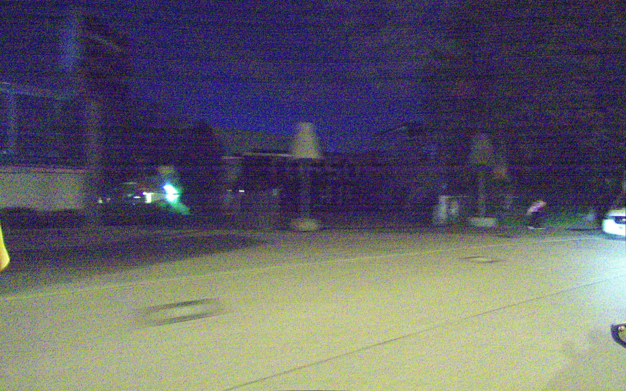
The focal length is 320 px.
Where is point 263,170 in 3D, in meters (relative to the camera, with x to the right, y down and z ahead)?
(-6.99, -3.58, 43.70)

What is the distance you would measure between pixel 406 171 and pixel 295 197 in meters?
15.5

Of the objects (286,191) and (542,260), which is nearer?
(542,260)

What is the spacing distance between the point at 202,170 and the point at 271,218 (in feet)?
87.2

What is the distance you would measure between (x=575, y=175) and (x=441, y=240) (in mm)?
16900

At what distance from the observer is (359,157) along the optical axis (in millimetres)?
47042

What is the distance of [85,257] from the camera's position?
8227 mm

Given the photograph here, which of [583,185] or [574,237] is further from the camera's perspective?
[583,185]

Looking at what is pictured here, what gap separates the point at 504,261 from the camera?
8025 millimetres

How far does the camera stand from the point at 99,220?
15549 mm

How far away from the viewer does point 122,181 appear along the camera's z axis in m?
19.8

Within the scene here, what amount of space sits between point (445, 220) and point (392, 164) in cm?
2011

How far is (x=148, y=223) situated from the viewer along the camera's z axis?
17.1m

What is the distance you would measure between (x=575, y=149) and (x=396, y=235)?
17.4 m

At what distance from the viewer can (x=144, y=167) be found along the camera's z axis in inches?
841

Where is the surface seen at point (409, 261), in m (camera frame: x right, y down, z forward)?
(2.25, 1.46, 7.62)

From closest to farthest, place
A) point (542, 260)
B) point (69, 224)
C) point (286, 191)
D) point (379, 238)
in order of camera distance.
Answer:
point (542, 260), point (379, 238), point (69, 224), point (286, 191)

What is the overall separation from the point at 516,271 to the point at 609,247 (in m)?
7.13

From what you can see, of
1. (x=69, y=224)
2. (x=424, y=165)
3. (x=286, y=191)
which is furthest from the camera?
(x=286, y=191)

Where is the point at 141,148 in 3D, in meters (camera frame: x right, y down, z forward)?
(-10.68, -2.94, 19.78)

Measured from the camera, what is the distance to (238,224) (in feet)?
60.7

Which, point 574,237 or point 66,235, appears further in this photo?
point 574,237

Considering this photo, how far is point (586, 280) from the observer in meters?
6.16
